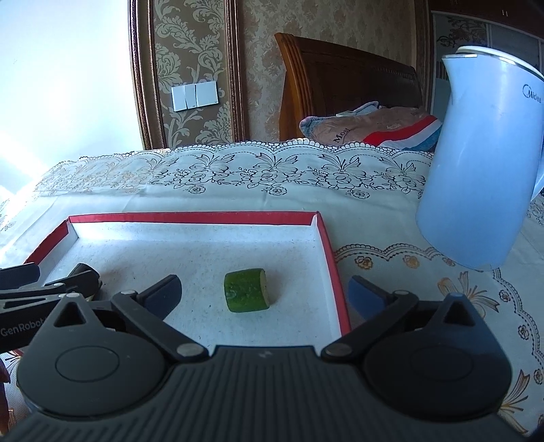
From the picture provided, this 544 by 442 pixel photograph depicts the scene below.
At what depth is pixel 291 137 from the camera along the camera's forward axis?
1127 millimetres

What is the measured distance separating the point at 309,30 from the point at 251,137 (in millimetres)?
674

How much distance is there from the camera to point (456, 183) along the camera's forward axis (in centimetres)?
20.7

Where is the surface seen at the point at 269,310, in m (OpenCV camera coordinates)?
(0.004, 0.075, 0.192)

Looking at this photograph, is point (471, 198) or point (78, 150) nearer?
point (471, 198)

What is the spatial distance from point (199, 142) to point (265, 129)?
13.93 inches

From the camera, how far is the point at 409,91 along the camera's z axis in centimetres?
174.3

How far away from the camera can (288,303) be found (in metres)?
0.197

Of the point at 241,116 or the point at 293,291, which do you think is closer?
the point at 293,291

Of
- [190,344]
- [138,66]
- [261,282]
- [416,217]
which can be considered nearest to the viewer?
[190,344]

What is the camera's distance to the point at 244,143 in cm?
51.9

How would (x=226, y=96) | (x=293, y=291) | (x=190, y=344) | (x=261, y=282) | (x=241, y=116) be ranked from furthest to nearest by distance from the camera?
(x=241, y=116) > (x=226, y=96) > (x=293, y=291) > (x=261, y=282) > (x=190, y=344)

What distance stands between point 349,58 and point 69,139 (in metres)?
1.421

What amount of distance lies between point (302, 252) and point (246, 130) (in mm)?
904

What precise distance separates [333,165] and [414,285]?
285 millimetres

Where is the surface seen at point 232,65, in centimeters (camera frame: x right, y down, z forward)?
(-12.0, -57.2, 84.3)

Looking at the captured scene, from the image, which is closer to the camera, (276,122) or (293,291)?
(293,291)

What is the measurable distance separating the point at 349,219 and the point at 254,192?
0.139m

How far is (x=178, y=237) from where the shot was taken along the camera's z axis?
0.867 feet

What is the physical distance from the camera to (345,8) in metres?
1.103

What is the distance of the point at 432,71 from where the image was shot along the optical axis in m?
2.217

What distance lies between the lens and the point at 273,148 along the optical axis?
0.496 metres

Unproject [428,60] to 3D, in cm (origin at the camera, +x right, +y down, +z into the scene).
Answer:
(189.6, -177.5, 204.7)
